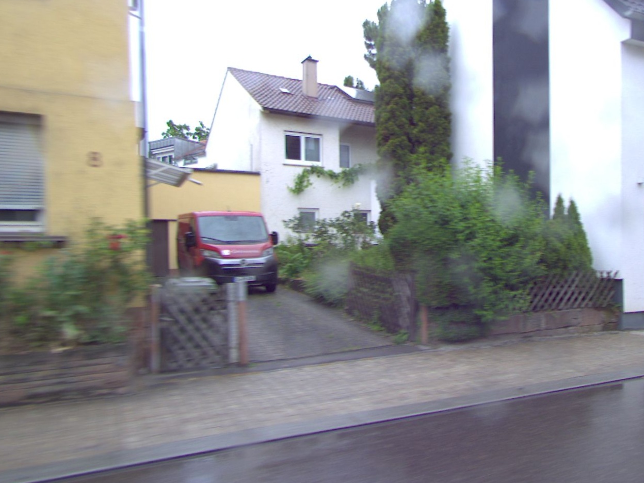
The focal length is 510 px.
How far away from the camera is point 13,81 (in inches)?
239

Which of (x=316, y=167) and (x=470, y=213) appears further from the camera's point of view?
(x=316, y=167)

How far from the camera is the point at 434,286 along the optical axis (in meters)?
7.61

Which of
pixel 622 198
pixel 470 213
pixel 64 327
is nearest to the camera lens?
pixel 64 327

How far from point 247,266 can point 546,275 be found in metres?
7.25

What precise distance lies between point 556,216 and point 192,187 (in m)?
14.3

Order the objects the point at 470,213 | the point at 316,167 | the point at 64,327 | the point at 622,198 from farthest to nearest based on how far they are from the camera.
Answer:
1. the point at 316,167
2. the point at 622,198
3. the point at 470,213
4. the point at 64,327

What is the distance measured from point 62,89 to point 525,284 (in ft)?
22.9

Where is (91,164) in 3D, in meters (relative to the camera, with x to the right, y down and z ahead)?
(-2.60, -0.84, 6.24)

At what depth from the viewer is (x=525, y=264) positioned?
8.05m

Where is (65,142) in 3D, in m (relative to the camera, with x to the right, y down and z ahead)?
(-2.83, -1.06, 6.13)

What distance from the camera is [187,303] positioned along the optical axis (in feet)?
21.8

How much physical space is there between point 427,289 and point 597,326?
13.1ft

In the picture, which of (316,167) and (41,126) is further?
(316,167)

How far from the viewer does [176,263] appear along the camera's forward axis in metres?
17.0

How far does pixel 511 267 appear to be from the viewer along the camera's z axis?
26.8 ft

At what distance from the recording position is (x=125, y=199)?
6340mm

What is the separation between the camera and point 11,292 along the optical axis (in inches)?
216

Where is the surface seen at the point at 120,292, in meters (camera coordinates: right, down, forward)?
(-2.25, 0.56, 6.11)

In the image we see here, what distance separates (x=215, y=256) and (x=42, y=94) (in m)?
6.86

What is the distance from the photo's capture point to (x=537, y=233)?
872cm

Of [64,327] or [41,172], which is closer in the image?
[64,327]

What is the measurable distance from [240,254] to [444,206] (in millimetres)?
6459
